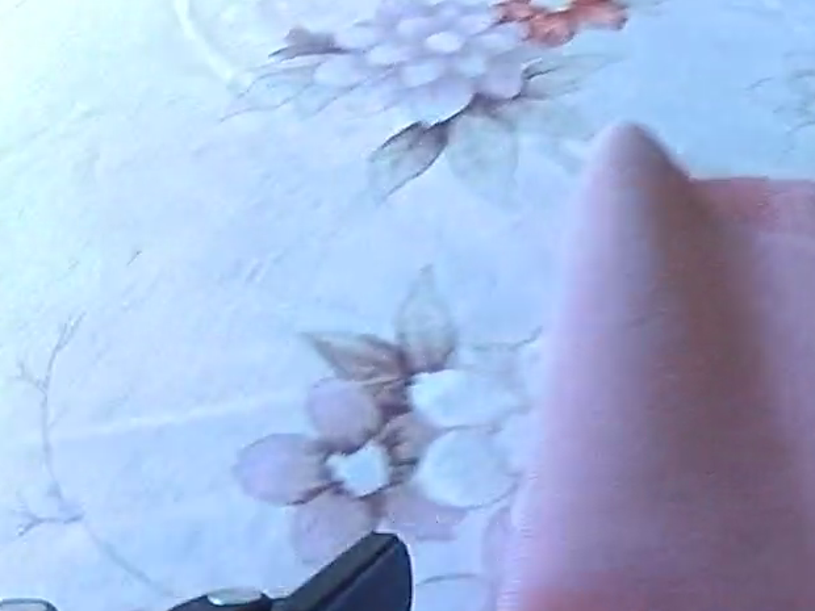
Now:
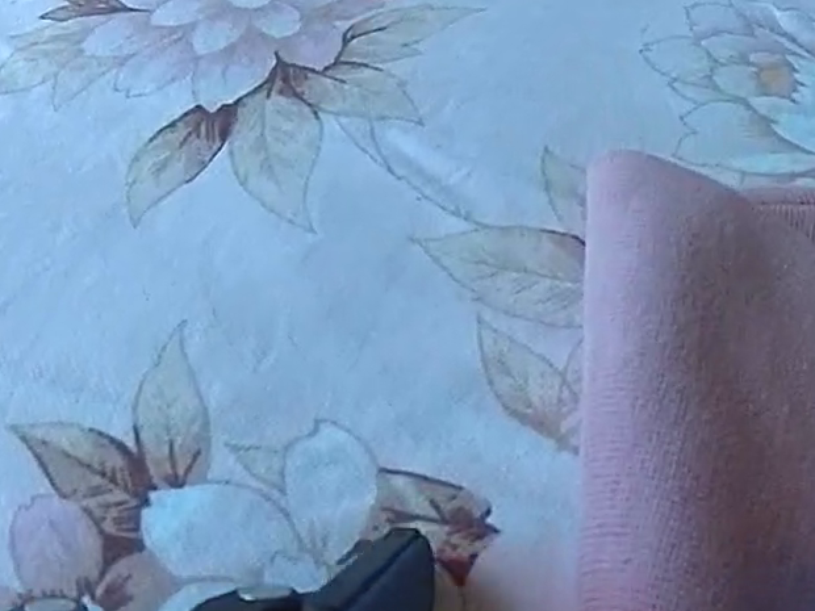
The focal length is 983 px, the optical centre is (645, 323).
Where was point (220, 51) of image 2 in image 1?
[428, 84]
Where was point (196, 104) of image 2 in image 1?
[416, 121]
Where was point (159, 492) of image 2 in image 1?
[422, 374]
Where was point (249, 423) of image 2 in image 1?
[486, 331]
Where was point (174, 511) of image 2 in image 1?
[434, 385]
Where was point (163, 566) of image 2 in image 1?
[428, 420]
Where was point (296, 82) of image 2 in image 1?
[492, 107]
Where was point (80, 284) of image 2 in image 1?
[344, 242]
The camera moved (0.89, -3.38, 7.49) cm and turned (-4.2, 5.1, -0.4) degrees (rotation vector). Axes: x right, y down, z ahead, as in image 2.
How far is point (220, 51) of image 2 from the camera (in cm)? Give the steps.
Match in image 1: (428, 84)
Lens distortion: too large to triangulate
Depth ≈ 23.0 cm
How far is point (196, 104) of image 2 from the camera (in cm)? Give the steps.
Match in image 1: (416, 121)
Lens distortion: too large to triangulate
Depth ≈ 21.6 cm
